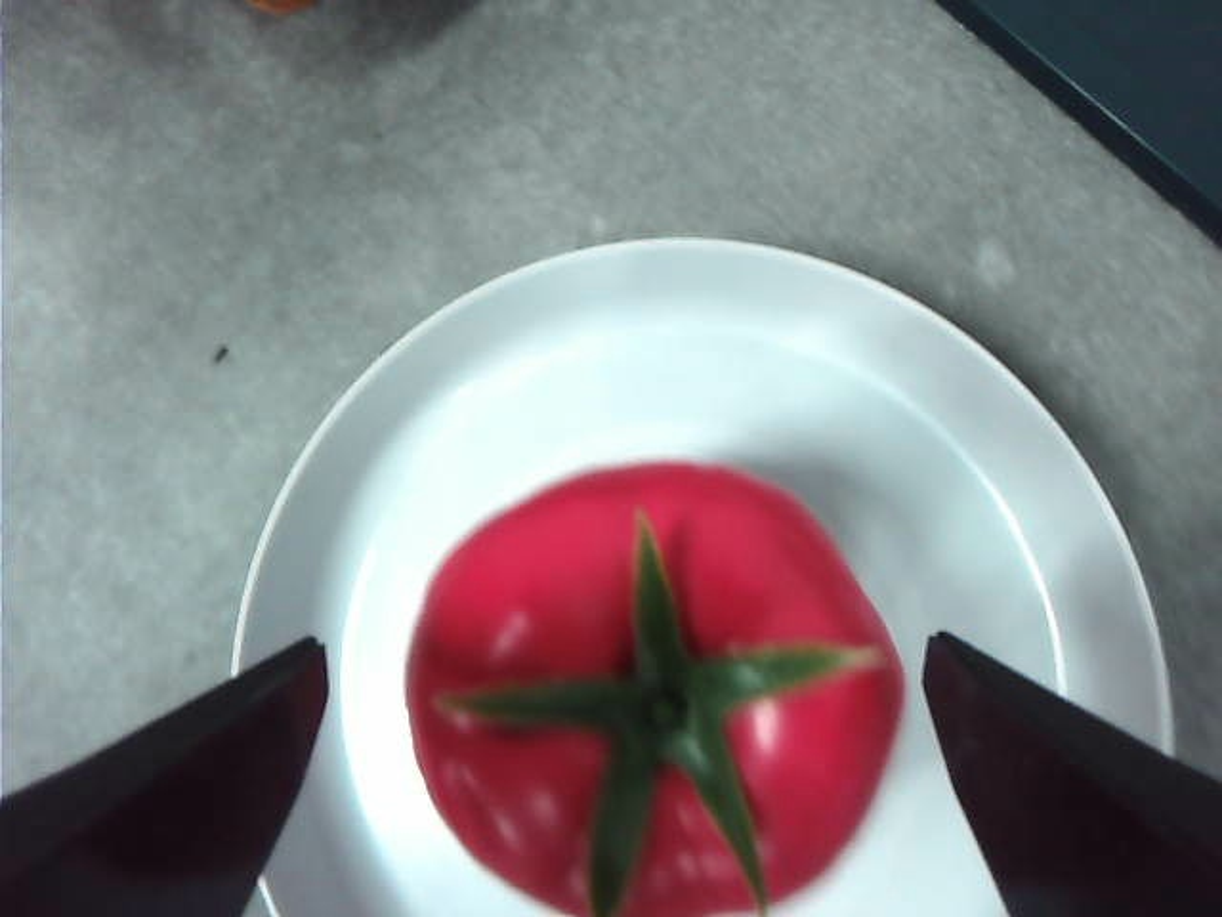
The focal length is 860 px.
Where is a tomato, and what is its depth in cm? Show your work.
Location: (655, 679)
Edge pixels: (407, 689), (902, 689)
Span in the image = 902 - 407 = 495 px
Physical span: about 7.6 cm
Depth = focal length * physical span / span in the image = 860 * 7.6 / 495 = 13.2 cm
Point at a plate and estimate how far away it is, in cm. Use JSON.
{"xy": [766, 362], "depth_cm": 19.0}
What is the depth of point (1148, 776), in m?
0.08
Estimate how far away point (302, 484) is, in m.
0.20
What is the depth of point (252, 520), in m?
0.22
